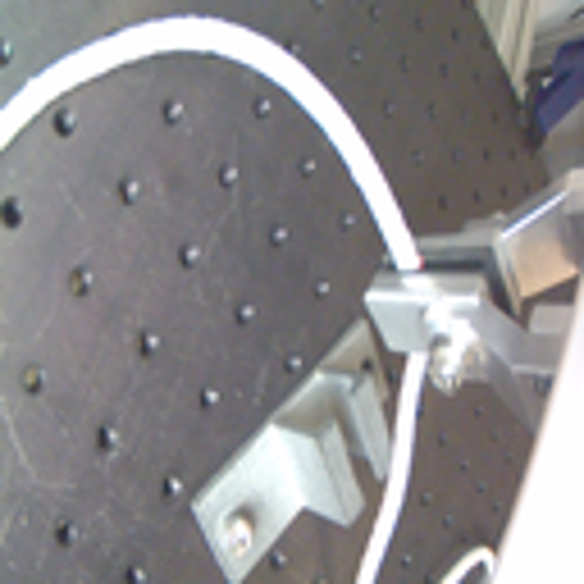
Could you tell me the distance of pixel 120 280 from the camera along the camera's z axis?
135 millimetres

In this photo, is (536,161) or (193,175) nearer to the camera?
(193,175)

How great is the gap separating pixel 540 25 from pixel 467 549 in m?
0.355

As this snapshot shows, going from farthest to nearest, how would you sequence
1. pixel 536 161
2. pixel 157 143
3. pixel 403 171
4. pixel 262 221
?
pixel 536 161 → pixel 403 171 → pixel 262 221 → pixel 157 143

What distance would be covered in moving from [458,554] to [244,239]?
0.590 ft

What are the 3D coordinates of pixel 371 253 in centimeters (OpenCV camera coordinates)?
(3.5, -1.2, 19.9)

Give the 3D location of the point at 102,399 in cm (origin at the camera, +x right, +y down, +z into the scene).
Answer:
(-5.4, 2.4, 13.1)

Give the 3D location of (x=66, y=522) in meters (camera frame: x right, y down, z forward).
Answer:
(-0.064, 0.050, 0.123)

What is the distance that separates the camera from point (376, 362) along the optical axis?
0.194 meters

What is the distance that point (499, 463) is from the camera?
267mm

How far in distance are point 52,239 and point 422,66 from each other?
18.5 cm

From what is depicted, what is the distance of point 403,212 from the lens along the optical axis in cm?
21.3

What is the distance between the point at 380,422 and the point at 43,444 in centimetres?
11.1

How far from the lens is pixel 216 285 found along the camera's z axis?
0.155 meters

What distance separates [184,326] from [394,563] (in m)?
0.134

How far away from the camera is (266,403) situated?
166 millimetres

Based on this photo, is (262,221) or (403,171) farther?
(403,171)

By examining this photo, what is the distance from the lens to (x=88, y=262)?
0.424 feet

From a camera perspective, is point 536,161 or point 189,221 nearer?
point 189,221

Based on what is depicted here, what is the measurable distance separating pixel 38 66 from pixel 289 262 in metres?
0.098

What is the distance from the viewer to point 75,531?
12.5cm

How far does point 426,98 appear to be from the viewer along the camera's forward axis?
227mm

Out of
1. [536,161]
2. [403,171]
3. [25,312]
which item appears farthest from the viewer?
[536,161]
